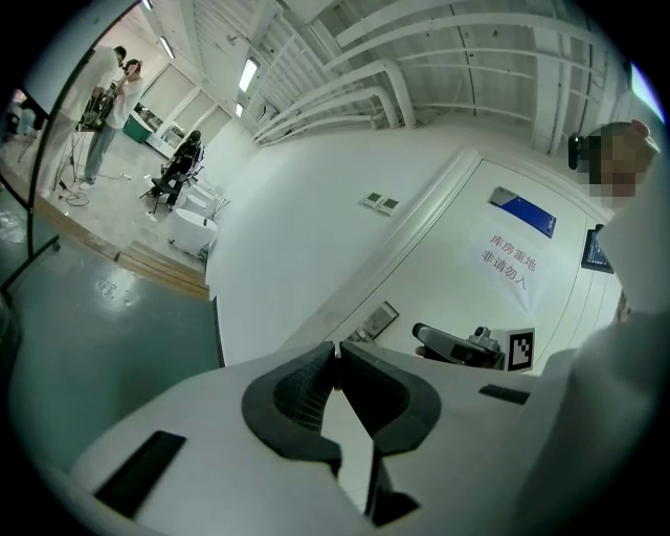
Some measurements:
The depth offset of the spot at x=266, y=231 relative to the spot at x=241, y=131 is -2.51 m.
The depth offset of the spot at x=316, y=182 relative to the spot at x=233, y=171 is -3.15 m.
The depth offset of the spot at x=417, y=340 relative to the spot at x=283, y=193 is -1.01 m.
